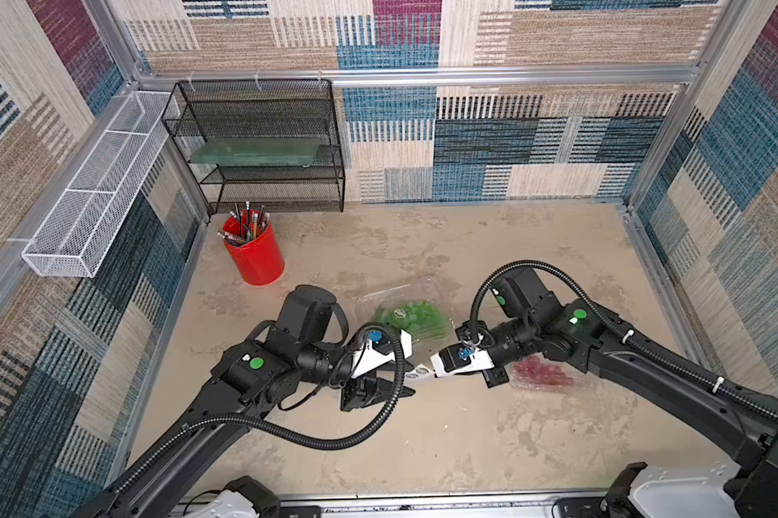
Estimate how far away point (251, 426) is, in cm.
50.2
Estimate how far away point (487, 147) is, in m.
1.142
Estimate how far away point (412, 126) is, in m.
1.087
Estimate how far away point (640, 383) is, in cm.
50.5
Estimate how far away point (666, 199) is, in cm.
112.8
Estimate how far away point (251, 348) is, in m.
0.541
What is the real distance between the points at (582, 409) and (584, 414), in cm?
0.9
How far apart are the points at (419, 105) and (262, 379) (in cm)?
75.0
